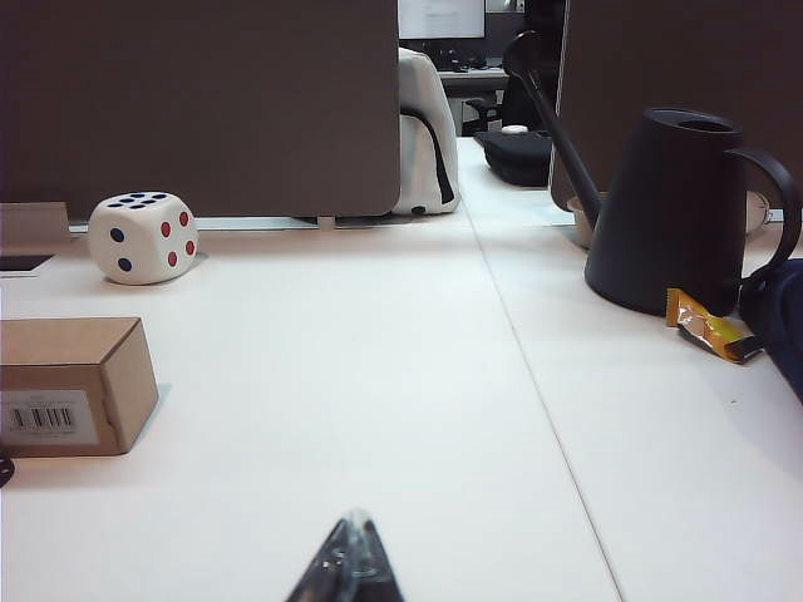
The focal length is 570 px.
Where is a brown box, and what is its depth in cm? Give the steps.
Location: (79, 394)
Edge pixels: (77, 319), (79, 455)
Apparent size = √((79 − 77)² + (455 − 319)²) = 136 px
Actual size ≈ 8.9 cm
Depth = focal length × actual size ÷ apparent size = 570 × 8.9 ÷ 136 = 37.3 cm
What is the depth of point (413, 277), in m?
0.62
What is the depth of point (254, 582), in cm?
27.7
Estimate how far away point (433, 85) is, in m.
0.74
